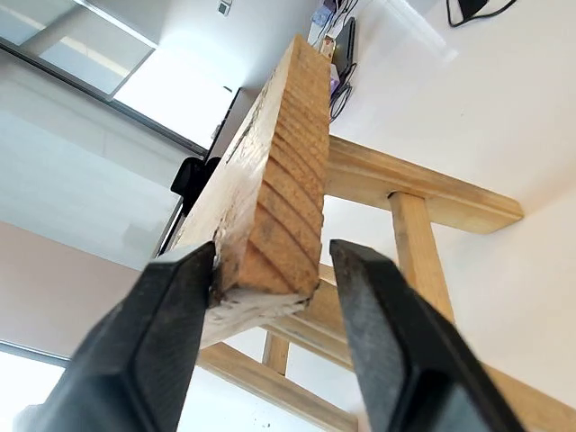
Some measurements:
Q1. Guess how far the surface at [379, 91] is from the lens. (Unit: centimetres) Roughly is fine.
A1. Roughly 49 cm from the viewpoint.

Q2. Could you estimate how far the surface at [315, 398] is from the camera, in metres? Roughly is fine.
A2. I'd estimate 0.24 m.

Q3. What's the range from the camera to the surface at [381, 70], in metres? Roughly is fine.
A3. Around 0.51 m.

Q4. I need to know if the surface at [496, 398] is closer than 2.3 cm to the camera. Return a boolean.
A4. false

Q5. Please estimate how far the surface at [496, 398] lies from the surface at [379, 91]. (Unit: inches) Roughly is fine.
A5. Best guess: 21 in.

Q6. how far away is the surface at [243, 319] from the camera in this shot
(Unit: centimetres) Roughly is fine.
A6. Maybe 10 cm.

